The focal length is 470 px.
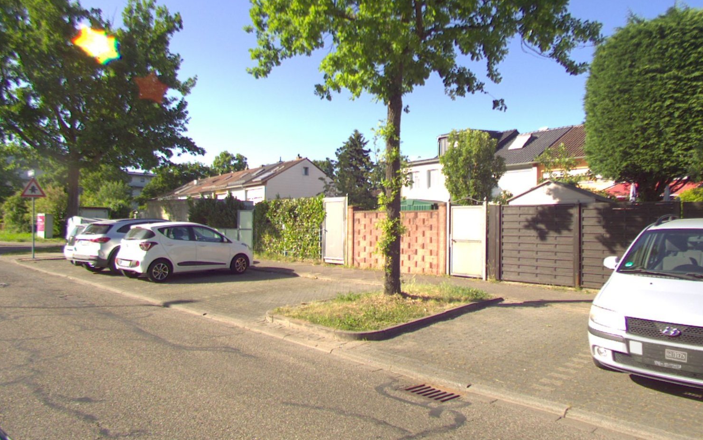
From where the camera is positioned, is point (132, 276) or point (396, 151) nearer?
point (396, 151)

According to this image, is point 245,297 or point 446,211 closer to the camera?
point 245,297

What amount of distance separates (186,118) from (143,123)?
241 centimetres

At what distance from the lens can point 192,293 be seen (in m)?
12.3

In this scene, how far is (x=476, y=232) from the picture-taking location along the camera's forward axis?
11841 millimetres

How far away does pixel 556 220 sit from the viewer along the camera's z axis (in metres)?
10.4

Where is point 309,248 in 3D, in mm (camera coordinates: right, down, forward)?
(-1402, 952, 16337)

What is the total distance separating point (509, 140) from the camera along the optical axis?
36.7 m

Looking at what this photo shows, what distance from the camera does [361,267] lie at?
1460 centimetres

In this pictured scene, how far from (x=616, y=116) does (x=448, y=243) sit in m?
7.44

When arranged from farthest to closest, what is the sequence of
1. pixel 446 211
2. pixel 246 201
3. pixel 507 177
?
1. pixel 246 201
2. pixel 507 177
3. pixel 446 211

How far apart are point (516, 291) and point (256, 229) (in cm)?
1086

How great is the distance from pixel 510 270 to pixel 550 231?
134cm

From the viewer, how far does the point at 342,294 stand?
12.1 metres

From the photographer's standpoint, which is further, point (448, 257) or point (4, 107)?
point (4, 107)

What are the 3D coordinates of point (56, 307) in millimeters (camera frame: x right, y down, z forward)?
(-5929, 1716, 9909)

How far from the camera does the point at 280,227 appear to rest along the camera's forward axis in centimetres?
1748

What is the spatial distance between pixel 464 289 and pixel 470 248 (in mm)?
1012

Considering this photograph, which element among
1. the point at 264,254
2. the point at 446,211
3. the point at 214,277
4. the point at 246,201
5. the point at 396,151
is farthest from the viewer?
the point at 246,201

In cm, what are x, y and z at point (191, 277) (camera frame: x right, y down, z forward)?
(-425, 150, 1294)

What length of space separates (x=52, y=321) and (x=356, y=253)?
8286 mm

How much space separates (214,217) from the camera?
815 inches

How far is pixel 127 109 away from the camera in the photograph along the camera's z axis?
21.4 m
